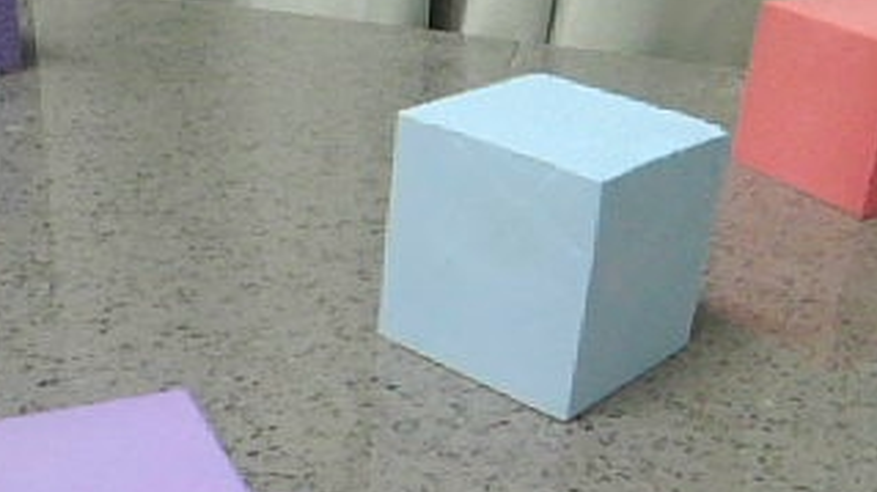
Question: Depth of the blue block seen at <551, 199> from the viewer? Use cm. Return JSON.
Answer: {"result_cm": 31}

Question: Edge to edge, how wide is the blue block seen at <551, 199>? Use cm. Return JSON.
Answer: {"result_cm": 8}

